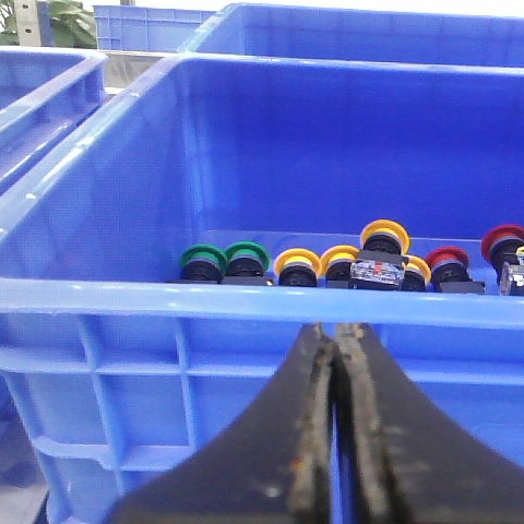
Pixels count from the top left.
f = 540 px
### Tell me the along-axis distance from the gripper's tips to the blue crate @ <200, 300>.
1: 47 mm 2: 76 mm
1

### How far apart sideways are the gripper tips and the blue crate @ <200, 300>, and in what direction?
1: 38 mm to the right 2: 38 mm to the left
2

